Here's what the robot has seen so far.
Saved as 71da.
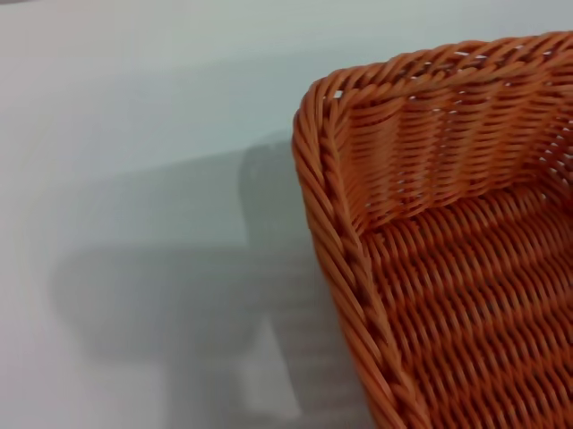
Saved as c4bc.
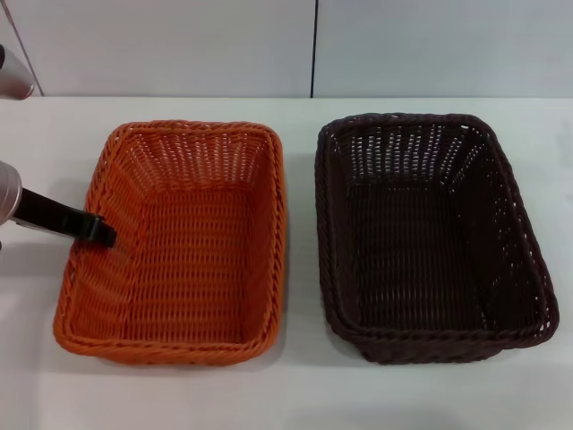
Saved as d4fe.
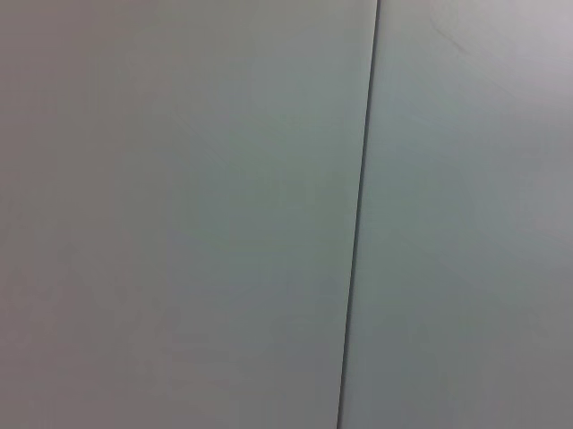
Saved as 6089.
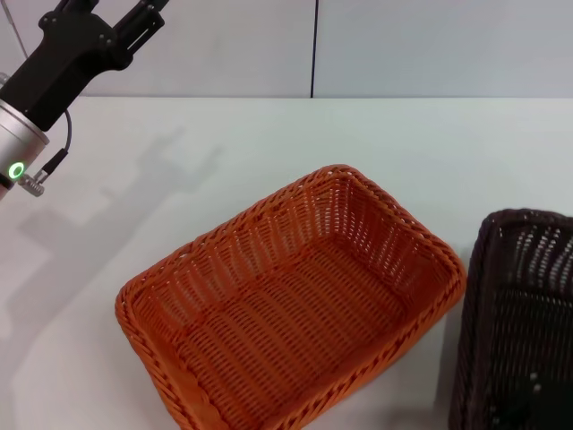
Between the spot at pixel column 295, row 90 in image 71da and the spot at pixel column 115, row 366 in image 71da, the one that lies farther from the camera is the spot at pixel column 295, row 90 in image 71da.
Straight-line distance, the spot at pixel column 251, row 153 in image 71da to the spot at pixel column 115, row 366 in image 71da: 4.3 in.
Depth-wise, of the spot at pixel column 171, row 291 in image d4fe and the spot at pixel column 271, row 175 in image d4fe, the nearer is the spot at pixel column 171, row 291 in image d4fe.
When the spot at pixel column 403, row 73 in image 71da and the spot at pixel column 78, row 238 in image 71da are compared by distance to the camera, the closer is the spot at pixel column 403, row 73 in image 71da.
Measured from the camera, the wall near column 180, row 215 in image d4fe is 14.5 in away.
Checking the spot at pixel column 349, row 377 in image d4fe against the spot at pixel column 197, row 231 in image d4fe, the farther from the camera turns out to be the spot at pixel column 349, row 377 in image d4fe.
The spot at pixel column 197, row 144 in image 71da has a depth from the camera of 10.0 in.
